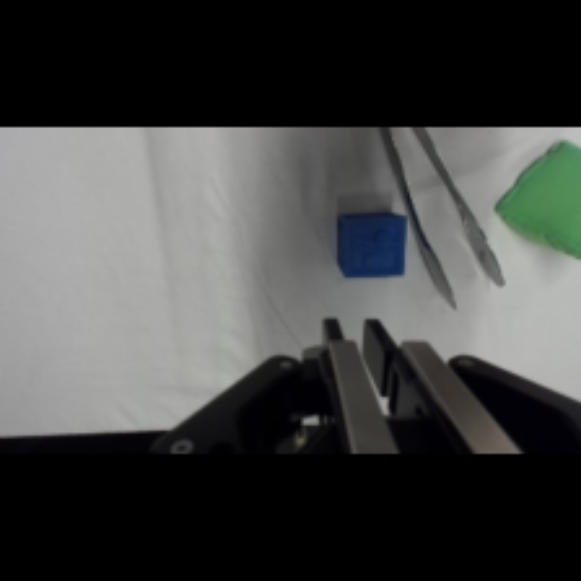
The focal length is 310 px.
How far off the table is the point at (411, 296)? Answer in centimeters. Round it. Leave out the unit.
0
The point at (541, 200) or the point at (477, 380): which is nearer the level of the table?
point at (541, 200)
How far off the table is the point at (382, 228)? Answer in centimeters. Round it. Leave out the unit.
5
